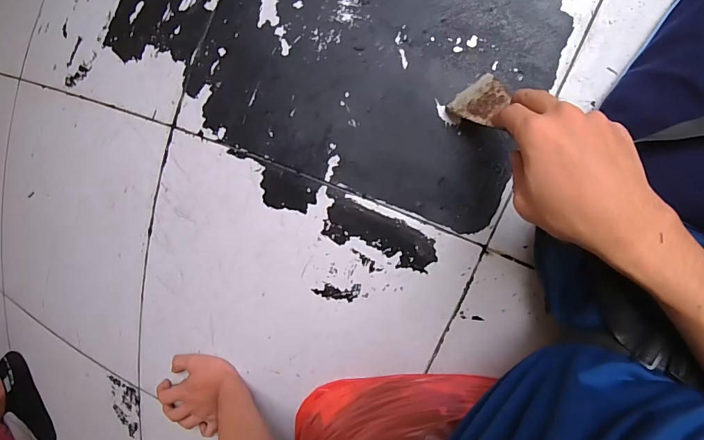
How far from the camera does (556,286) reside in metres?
0.331

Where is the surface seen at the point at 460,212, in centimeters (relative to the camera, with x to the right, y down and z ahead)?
(11.4, -0.9, 44.4)

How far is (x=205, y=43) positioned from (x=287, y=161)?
190 mm

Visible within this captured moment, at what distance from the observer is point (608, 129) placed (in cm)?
22.2

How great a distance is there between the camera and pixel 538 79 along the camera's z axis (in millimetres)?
400

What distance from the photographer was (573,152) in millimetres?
220

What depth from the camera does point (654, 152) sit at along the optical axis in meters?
0.274

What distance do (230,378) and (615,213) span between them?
48.0 centimetres

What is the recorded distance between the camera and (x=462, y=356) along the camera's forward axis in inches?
18.63

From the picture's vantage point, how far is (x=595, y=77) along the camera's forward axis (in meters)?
0.386

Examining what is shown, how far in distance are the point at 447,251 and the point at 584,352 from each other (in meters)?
0.222

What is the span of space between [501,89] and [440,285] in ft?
0.734

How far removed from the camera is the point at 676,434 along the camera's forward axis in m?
0.173

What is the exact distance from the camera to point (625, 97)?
0.326 meters

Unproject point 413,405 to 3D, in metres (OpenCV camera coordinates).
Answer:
(0.057, 0.186, 0.399)

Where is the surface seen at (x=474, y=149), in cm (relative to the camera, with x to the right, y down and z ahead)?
(12.4, -7.5, 42.7)

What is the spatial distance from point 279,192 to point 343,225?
0.271 feet
